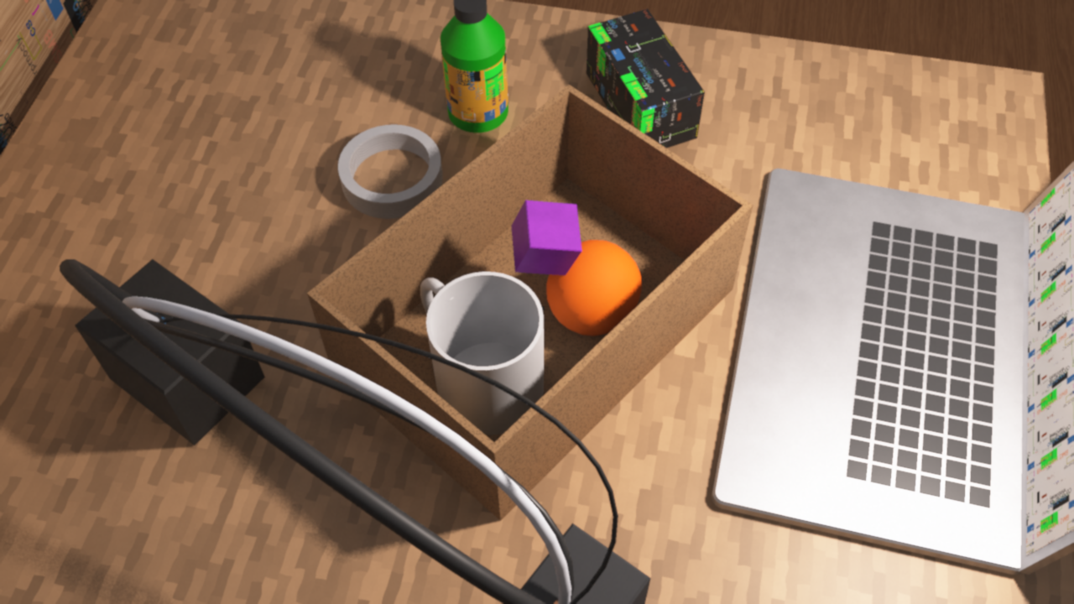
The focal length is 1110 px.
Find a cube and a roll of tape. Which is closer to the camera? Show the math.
Cube: pixel (545, 237), depth ≈ 87.3 cm
Roll of tape: pixel (383, 143), depth ≈ 108.1 cm
Compare the depths: 87.3 < 108.1
Closer to the camera: cube
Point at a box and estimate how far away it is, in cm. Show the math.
Pixel: (644, 78)
Edge pixels: (602, 22), (685, 142)
Size in the image = √((685 − 602)² + (142 − 22)²) = 146 px
Actual size ≈ 14.4 cm
Distance = focal length × actual size ÷ size in the image = 1110 × 14.4 ÷ 146 = 109.5 cm
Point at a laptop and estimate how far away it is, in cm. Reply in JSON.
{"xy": [908, 372], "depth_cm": 93.1}
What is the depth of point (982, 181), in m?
1.06
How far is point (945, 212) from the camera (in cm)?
102.6
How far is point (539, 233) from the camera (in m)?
0.87
